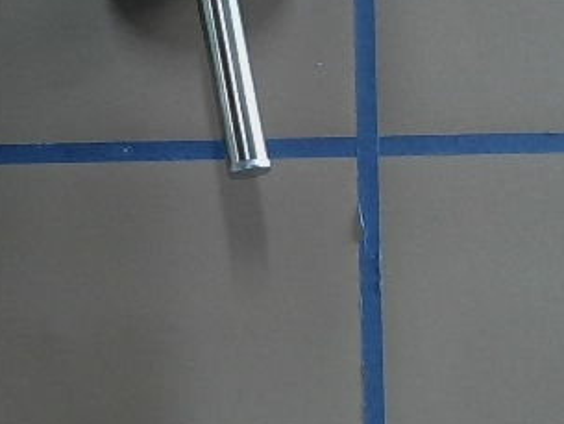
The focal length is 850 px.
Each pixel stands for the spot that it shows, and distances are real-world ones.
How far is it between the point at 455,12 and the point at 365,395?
191 mm

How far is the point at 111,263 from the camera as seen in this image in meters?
0.413

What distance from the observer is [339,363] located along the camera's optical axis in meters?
0.414

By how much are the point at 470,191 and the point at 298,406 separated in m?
0.132

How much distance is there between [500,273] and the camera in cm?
42.1

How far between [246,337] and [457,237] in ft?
0.368

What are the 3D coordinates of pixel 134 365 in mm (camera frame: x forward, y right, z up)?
(410, -72, -74)

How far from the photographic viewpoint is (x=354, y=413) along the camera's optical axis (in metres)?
0.413

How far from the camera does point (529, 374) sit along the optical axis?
0.418 metres

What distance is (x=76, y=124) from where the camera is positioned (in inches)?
16.42

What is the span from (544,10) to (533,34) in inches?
0.52

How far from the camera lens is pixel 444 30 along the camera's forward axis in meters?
0.429

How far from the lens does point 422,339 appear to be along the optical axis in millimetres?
417

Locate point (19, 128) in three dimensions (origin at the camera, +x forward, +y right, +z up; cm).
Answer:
(41.6, -13.1, 4.2)

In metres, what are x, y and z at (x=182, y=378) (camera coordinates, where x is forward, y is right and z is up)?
(0.410, -0.048, -0.080)

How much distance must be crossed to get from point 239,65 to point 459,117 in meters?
0.119

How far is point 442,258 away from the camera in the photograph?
420 mm

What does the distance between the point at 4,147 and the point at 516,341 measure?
266 millimetres
